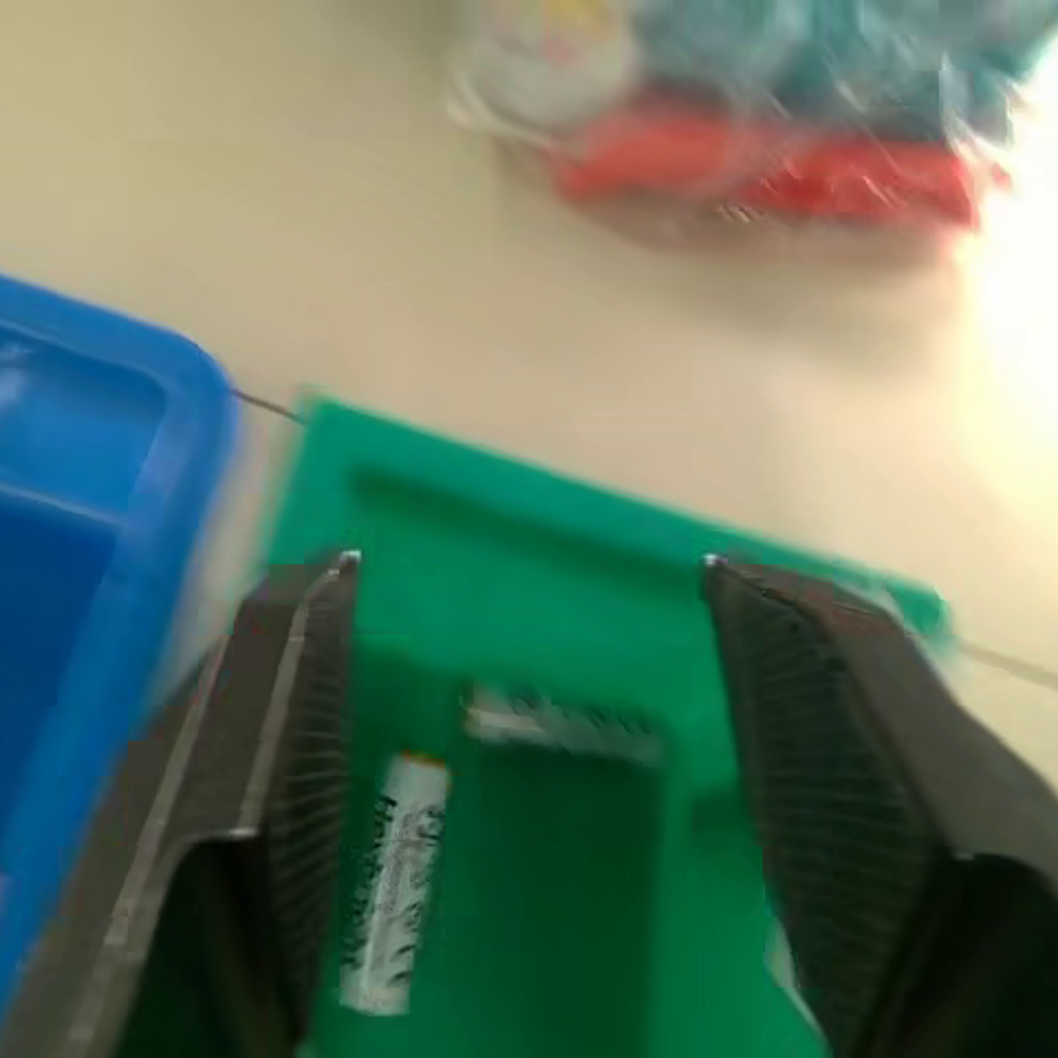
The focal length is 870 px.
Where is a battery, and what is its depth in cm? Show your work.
Position in the image: (386, 909)
Opposite edges: (369, 1015), (421, 754)
Span in the image = √((421 − 369)² + (1015 − 754)²) = 266 px
Real span ≈ 5.2 cm
Depth = focal length × real span ÷ span in the image = 870 × 5.2 ÷ 266 = 17.0 cm
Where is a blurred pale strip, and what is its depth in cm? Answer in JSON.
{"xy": [556, 717], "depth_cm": 19.4}
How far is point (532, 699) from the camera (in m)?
0.19
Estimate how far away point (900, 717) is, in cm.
6.4
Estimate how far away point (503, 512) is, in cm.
14.0
